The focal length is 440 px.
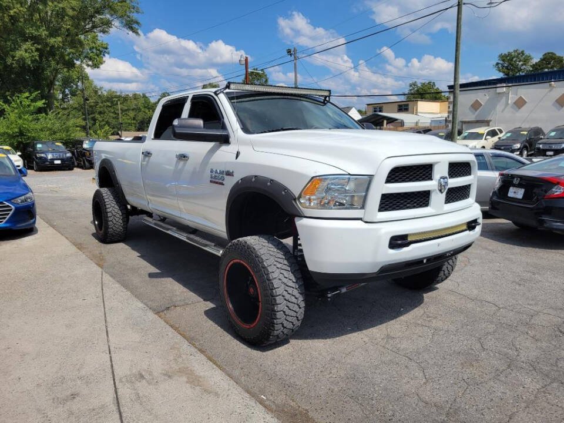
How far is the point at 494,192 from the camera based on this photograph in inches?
287

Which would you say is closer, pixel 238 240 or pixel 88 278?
pixel 238 240

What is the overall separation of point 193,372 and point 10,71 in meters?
40.0

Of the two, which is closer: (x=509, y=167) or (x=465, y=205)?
(x=465, y=205)

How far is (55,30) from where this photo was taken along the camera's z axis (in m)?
34.1

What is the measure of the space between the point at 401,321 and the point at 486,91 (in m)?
34.3

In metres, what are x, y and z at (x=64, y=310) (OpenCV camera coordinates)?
(-2.02, 0.92, 4.09)

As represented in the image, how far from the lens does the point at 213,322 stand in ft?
12.6

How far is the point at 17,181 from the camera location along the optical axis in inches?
302

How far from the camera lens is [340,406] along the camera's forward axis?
266 cm

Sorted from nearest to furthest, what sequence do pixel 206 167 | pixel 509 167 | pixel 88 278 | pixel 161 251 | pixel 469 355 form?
pixel 469 355 < pixel 206 167 < pixel 88 278 < pixel 161 251 < pixel 509 167

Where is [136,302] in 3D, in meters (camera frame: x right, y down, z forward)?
(-1.41, 0.89, 4.28)

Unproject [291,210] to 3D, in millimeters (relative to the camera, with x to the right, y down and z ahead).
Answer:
(67, -6, 3033)

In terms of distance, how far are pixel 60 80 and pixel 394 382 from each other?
52.0m

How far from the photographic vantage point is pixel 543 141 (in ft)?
65.7

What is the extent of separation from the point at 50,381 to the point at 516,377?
3.08m

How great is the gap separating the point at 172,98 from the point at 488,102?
110 ft

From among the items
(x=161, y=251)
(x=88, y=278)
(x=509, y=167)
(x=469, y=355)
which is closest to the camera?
(x=469, y=355)

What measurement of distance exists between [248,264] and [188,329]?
3.13ft

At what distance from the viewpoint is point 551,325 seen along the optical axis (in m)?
3.71

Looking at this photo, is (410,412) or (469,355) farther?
(469,355)

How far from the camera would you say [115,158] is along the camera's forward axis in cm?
623

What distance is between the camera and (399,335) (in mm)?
3584
